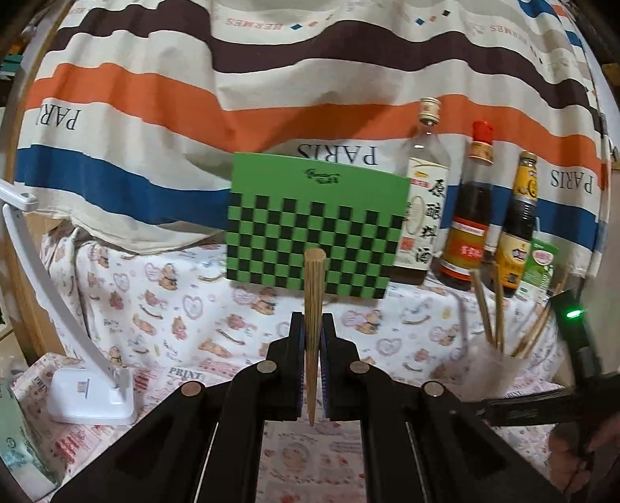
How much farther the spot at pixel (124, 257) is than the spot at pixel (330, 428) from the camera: 42 mm.
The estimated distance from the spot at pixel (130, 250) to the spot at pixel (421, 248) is 383 mm.
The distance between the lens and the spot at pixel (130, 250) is 258 mm.
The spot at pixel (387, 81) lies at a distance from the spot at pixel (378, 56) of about 47 mm.
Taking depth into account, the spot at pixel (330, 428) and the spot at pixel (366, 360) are 110 mm apart.
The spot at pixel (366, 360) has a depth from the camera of 303 mm.
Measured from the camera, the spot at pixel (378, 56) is 246 mm away.
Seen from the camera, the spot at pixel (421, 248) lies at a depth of 290 mm.
